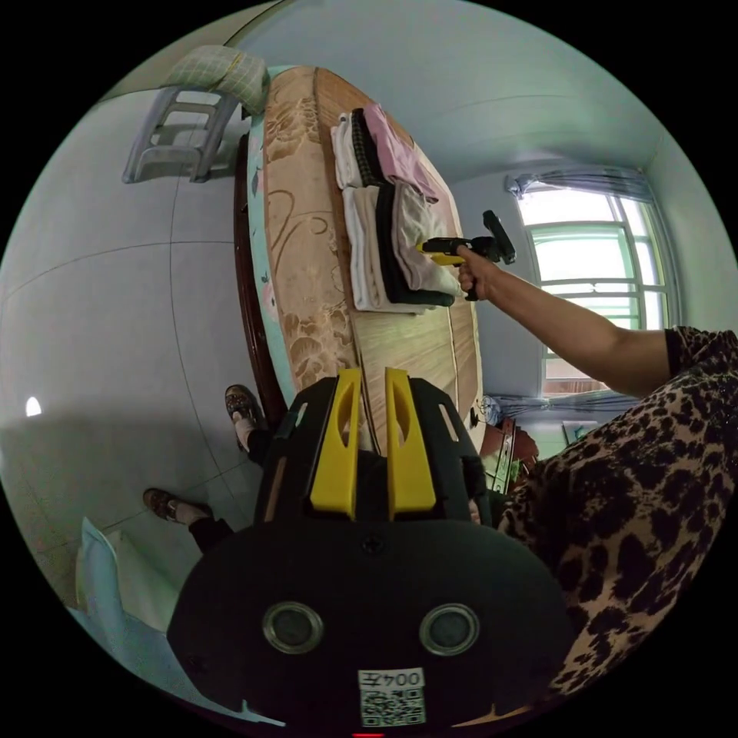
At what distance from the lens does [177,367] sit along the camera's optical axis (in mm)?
636

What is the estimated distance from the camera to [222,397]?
2.610 feet

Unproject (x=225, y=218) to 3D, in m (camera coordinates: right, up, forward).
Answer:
(-0.690, 0.736, 0.709)

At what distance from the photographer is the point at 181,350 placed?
0.647 m

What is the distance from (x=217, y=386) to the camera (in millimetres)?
781

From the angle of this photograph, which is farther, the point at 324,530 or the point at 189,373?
the point at 189,373

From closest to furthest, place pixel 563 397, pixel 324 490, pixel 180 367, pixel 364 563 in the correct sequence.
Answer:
1. pixel 364 563
2. pixel 324 490
3. pixel 180 367
4. pixel 563 397

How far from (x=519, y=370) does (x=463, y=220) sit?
2044 mm

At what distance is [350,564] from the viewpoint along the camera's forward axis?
0.041 m

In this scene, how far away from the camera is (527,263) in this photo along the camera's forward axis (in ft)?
6.427

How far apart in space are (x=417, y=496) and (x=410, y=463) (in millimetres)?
13

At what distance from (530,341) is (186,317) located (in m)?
3.166

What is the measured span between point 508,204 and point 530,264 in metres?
0.780

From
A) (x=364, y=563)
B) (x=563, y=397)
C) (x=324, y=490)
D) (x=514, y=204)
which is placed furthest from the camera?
(x=563, y=397)

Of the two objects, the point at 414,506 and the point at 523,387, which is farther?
the point at 523,387

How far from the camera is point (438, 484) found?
0.218ft

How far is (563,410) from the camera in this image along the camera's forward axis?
2242 mm

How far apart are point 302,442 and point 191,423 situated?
0.935 m

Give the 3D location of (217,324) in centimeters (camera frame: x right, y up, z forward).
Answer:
(-66.3, 22.0, 77.3)

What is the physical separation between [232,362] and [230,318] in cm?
19.2

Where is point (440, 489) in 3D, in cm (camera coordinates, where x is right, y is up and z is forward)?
(2.2, -3.8, 6.5)

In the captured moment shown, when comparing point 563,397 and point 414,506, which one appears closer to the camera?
point 414,506

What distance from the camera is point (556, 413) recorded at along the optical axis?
2330 millimetres
